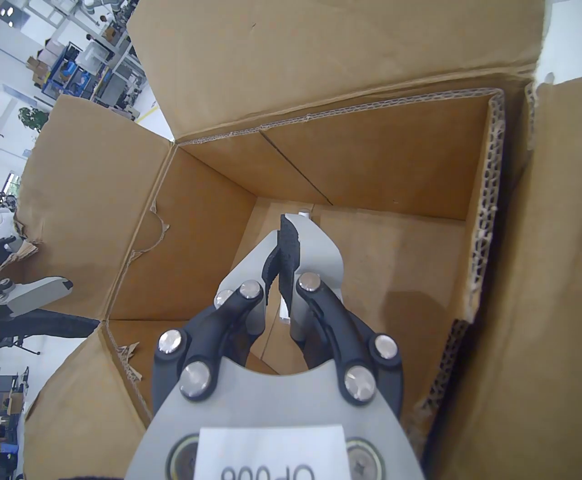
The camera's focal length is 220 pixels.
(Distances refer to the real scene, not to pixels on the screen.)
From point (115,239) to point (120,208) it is 3.9 cm.
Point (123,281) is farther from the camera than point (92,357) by 6.3 cm.
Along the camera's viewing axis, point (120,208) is 26.5 cm out.
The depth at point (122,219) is 26.7 cm.
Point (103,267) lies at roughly 25.8 cm from the camera.
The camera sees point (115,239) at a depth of 26.5 cm.
